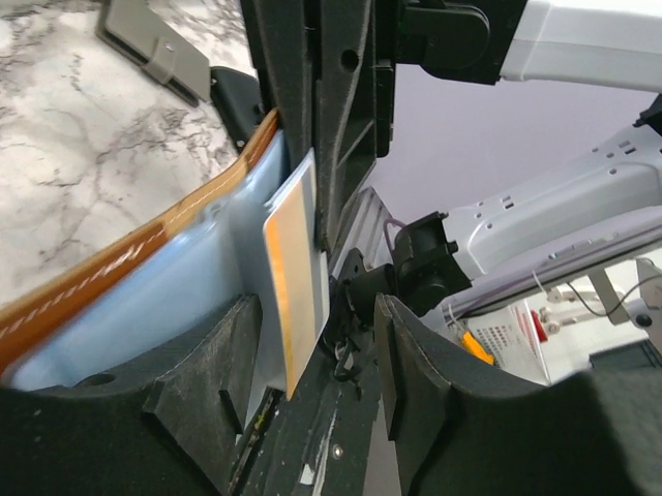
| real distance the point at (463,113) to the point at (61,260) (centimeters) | 59 |
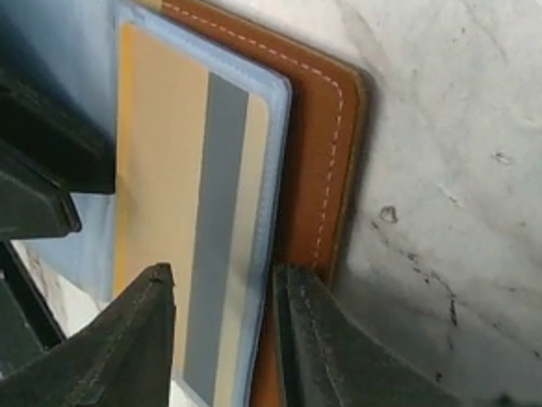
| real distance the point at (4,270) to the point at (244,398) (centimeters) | 17 |
